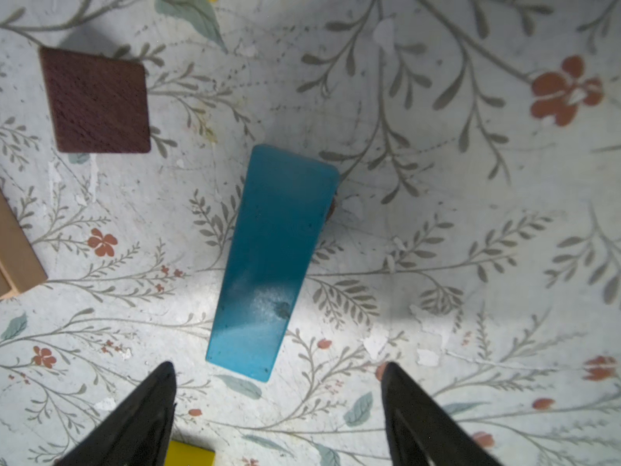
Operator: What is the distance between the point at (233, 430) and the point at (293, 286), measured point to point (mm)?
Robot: 104
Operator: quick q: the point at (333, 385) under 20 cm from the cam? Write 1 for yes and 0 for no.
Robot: 1
